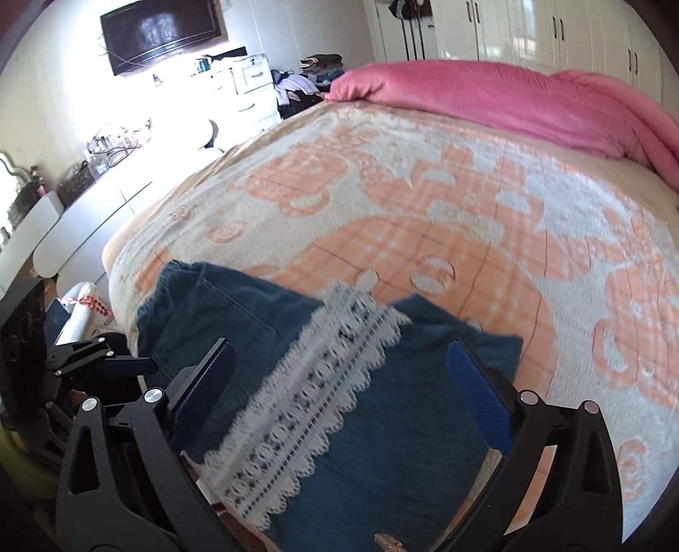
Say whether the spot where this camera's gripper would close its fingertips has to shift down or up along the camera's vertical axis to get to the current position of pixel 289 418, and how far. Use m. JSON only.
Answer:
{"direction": "down", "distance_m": 0.070}

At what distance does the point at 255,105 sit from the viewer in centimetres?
133.1

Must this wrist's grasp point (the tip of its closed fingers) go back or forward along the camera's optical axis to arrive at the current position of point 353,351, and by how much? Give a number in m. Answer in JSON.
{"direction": "forward", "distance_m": 0.055}

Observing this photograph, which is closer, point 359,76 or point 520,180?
point 520,180

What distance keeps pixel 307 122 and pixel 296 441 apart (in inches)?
32.57

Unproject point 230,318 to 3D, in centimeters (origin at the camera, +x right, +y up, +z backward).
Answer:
(-10.4, -4.5, -23.1)

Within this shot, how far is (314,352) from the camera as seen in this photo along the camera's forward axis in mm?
189

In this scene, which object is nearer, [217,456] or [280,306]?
[217,456]

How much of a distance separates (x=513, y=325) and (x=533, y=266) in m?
0.088

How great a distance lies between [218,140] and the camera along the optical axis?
4.092ft

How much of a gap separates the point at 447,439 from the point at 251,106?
5.716ft

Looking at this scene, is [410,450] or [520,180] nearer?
[410,450]

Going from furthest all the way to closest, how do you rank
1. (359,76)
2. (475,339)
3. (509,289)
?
(359,76), (509,289), (475,339)

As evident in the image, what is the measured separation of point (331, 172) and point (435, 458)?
0.435m

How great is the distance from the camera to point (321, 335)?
19.6cm

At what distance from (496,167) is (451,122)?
0.284 metres

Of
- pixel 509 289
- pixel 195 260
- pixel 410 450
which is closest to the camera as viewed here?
pixel 410 450

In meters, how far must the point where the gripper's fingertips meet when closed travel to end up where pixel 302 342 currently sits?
0.082

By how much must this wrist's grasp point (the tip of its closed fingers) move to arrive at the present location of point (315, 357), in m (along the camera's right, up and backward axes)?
(-0.019, -0.028, -0.058)

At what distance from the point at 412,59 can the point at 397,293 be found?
3.431 metres

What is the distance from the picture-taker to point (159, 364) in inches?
7.79

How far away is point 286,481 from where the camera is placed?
13.6 cm

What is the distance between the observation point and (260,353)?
214mm

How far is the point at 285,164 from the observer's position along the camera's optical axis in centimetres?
49.5

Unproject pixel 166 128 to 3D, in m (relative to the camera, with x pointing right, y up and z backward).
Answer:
(-0.953, 0.790, -1.045)

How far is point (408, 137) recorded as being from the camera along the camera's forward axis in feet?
1.656

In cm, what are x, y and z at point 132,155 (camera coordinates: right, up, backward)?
(-106.5, 59.7, -92.6)
